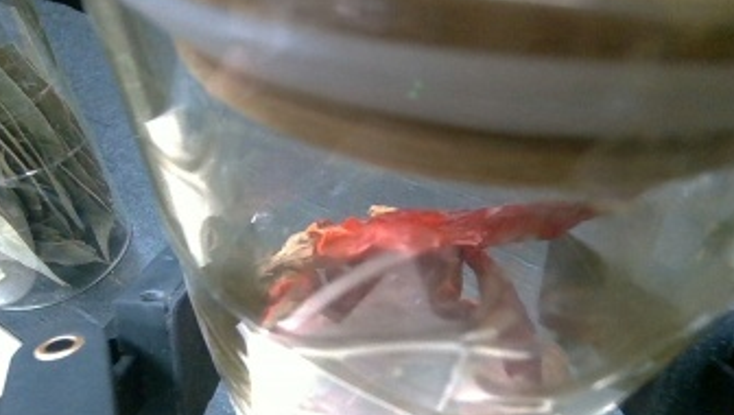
**Question:** does point (55,129) sit closer to the lens than point (84,409) does
**Answer:** no

**Question:** Work out which of point (182,398) and point (3,62) is closer to the camera.
**Answer:** point (182,398)

**Question:** At what distance from the camera does point (654,396) appear? Report lengths in millimetres.
**Answer:** 72

